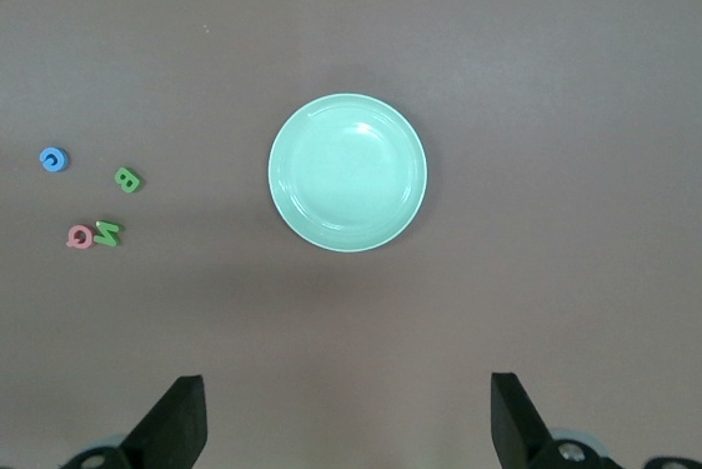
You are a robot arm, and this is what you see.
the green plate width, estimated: 7.8 in
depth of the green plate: 24.7 in
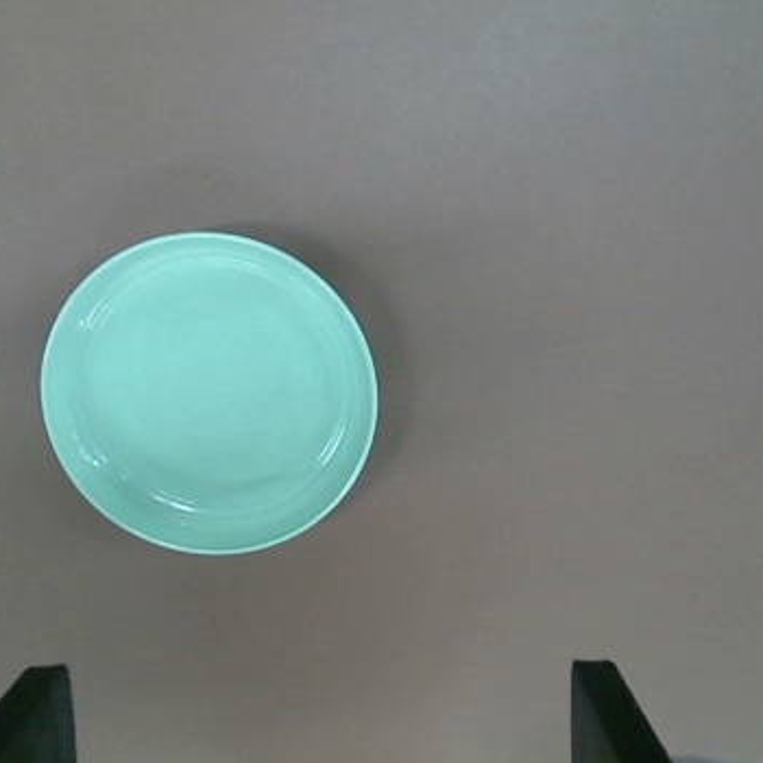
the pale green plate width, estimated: 7.8 in
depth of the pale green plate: 20.4 in
